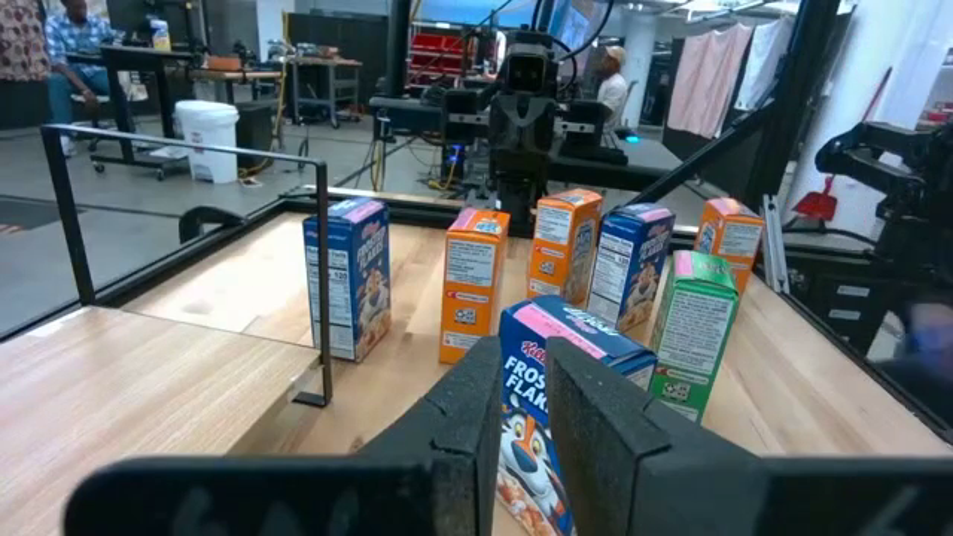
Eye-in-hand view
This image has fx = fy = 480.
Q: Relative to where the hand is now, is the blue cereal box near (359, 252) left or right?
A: Left.
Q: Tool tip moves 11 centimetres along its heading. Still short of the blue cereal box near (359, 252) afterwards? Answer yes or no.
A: Yes.
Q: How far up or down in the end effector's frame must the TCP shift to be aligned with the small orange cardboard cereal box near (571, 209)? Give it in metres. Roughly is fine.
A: Down 0.05 metres.
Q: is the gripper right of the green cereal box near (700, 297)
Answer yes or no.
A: No.
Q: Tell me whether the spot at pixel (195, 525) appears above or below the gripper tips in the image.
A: Below.
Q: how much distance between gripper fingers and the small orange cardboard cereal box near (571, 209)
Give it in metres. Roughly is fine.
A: 0.39 metres.
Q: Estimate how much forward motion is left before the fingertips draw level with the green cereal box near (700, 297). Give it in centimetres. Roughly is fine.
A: 19 centimetres.
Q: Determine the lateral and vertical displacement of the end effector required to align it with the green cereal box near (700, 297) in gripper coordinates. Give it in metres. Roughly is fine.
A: Right 0.13 metres, down 0.07 metres.
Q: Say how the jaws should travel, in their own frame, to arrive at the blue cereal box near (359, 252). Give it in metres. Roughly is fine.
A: Left 0.11 metres, down 0.06 metres, forward 0.27 metres.
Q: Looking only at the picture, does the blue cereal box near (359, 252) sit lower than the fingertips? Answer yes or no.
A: No.
